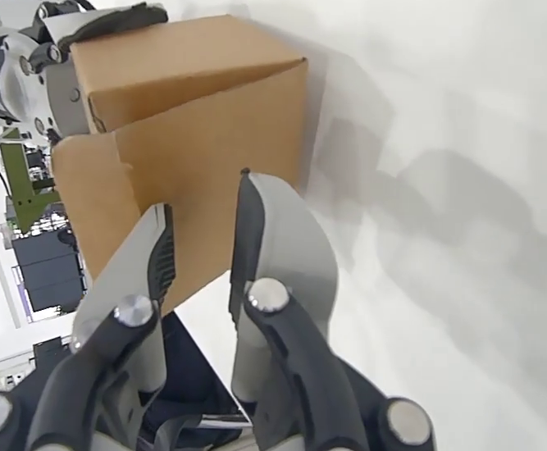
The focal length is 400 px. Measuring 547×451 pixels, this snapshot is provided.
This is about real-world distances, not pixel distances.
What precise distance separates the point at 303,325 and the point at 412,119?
9.0 centimetres

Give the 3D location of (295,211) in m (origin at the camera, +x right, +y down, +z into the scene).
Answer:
(0.005, -0.004, 0.104)

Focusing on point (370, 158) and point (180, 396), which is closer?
point (370, 158)

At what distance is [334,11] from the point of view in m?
0.15

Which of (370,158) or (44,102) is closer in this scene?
(370,158)

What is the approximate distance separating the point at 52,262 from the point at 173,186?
5351 millimetres

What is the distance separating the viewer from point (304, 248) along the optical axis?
98 millimetres

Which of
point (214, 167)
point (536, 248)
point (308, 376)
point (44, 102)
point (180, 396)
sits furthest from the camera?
point (180, 396)

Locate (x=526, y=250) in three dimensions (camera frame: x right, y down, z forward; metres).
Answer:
(0.071, 0.007, 0.119)

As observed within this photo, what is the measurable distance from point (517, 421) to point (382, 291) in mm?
63

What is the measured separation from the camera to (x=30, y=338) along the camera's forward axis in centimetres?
526.9

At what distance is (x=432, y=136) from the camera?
0.13 meters

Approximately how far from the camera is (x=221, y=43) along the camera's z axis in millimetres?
158

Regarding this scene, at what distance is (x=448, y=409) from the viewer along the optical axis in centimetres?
16.3

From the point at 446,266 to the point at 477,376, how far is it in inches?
1.61

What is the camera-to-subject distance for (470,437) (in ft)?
0.52

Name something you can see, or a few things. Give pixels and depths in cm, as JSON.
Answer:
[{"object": "carton", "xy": [193, 68], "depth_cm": 13.6}]

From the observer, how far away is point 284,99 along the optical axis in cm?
15.4
